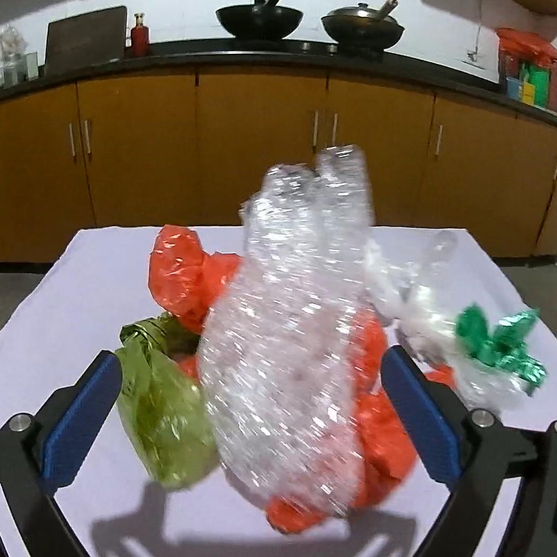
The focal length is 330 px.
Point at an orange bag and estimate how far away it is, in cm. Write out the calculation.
Location: (187, 277)
Endpoints: (165, 309), (201, 245)
Size in the image = √((201 - 165)² + (309 - 245)²) = 73 px
True size ≈ 5.0 cm
Depth = focal length × true size / size in the image = 330 × 5.0 / 73 = 22.6 cm
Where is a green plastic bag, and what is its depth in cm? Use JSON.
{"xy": [160, 405], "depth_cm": 16.8}
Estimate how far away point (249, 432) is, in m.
0.134
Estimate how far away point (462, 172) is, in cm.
100.1
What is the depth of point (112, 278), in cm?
34.4
